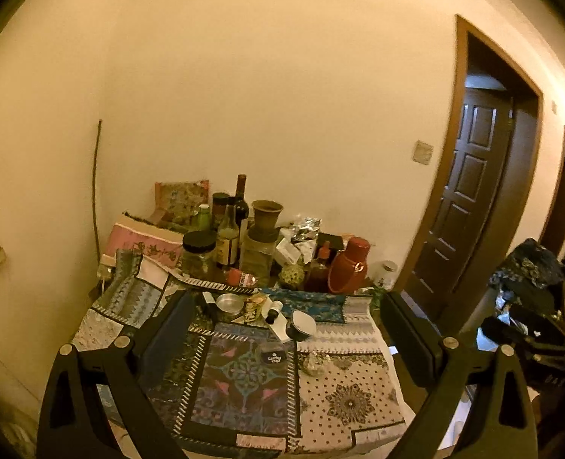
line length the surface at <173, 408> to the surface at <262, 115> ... 849 mm
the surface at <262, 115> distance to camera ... 732 mm
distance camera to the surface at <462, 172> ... 1331 mm
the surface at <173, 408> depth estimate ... 286 mm
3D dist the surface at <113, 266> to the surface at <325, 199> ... 760 mm
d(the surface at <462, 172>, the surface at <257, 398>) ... 1869 mm
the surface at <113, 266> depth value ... 526 mm
